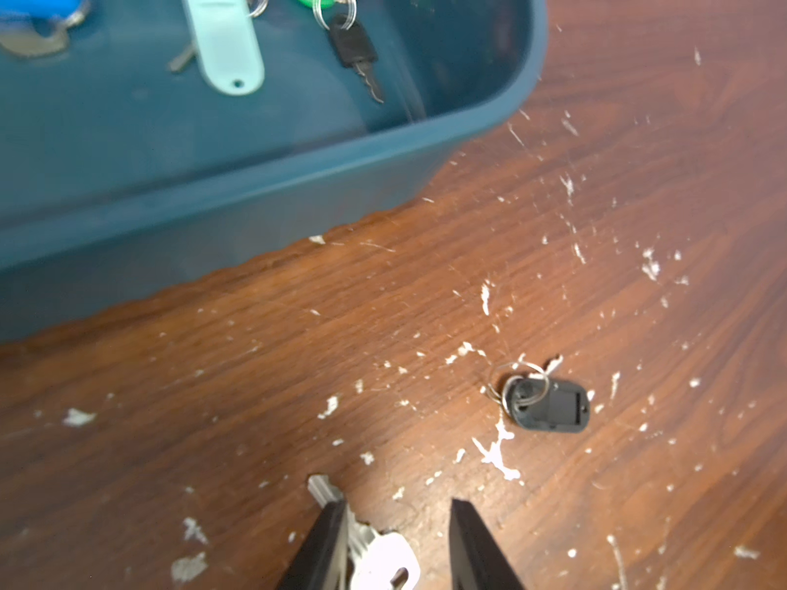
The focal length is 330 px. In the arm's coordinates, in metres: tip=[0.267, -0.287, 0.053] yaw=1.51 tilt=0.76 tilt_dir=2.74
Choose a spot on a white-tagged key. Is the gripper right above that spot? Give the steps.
White-tagged key: pixel (381, 557)
Going straight down, the gripper lands at: (362, 474)
Error right in the image ≈ 0.007 m
Error up in the image ≈ -0.027 m
Image right, in the arm's axes = (cos(yaw), sin(yaw)) = (cos(1.51), sin(1.51)) = (0.061, 0.998)
Image up, in the arm's axes = (-sin(yaw), cos(yaw)) = (-0.998, 0.061)
Move = error right × image right + error up × image up = 0.007 × (0.061, 0.998) + (-0.027) × (-0.998, 0.061) = (0.027, 0.005) m
Target = tip + move = (0.267, -0.287) + (0.027, 0.005) = (0.294, -0.282) m
Distance to move = √(0.027² + 0.005²) = 0.027 m
Lined up (within 0.02 m)? 0.027 ≥ 0.02, so no
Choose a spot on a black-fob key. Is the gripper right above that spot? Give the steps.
Black-fob key: pixel (550, 406)
Going straight down, the gripper lands at: (362, 474)
Error right in the image ≈ 0.091 m
Error up in the image ≈ 0.024 m
Image right, in the arm's axes = (cos(yaw), sin(yaw)) = (cos(1.51), sin(1.51)) = (0.061, 0.998)
Image up, in the arm's axes = (-sin(yaw), cos(yaw)) = (-0.998, 0.061)
Move = error right × image right + error up × image up = 0.091 × (0.061, 0.998) + 0.024 × (-0.998, 0.061) = (-0.018, 0.092) m
Target = tip + move = (0.267, -0.287) + (-0.018, 0.092) = (0.249, -0.195) m
Distance to move = √((-0.018)² + 0.092²) = 0.094 m
Lined up (within 0.02 m)? 0.094 ≥ 0.02, so no
